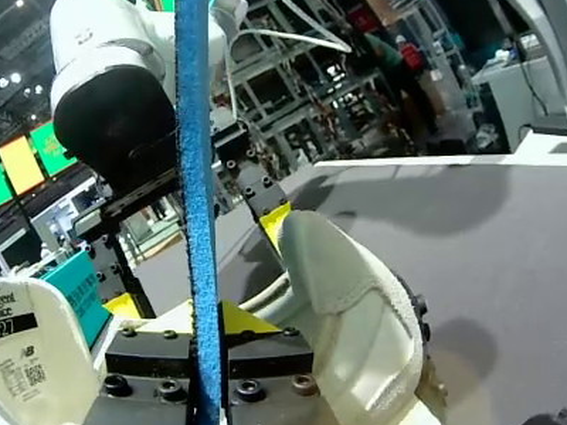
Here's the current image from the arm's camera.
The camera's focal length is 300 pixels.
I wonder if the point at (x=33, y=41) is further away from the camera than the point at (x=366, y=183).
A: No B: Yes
B
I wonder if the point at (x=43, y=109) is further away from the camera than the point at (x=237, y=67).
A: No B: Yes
B
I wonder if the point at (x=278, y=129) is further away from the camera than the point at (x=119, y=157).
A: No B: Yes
B
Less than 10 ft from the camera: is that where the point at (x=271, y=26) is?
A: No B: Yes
B
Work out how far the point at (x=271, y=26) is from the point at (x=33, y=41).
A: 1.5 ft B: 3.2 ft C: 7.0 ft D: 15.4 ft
D
